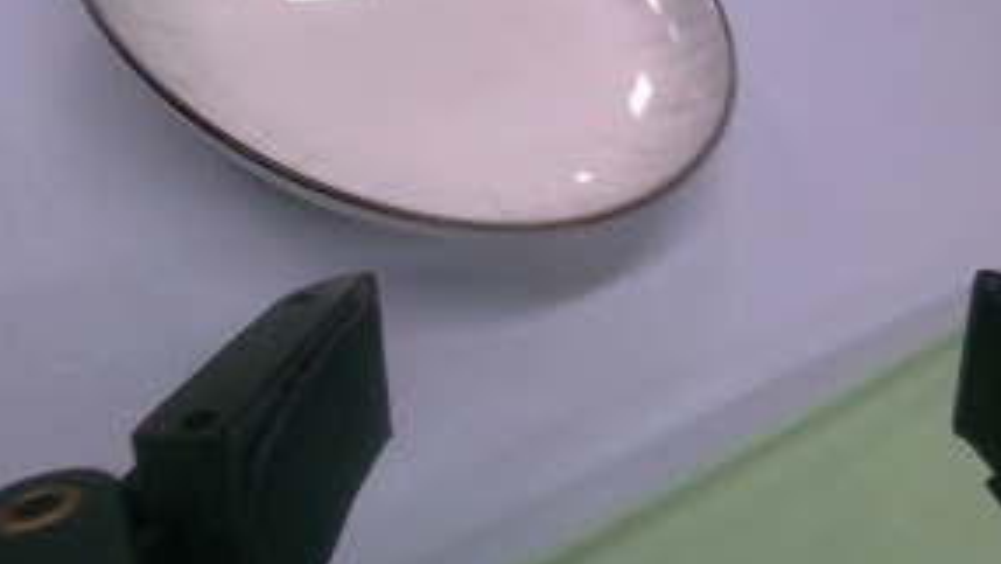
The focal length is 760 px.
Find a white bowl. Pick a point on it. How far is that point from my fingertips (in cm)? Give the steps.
Where the fingertips would meet: pixel (664, 316), depth ≈ 11.4 cm
White bowl: pixel (421, 15), depth ≈ 23.5 cm
Forward = object depth - fingertip depth = 23.5 - 11.4 = 12.1 cm
Right of the fingertips ≈ -6.5 cm
Down from the fingertips ≈ -8.5 cm
Distance = √(forward² + right² + down²) = √(12.1² + (-6.5)² + (-8.5)²) = 16.2 cm
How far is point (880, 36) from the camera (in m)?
0.351
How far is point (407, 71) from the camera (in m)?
0.221
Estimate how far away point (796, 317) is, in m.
0.237
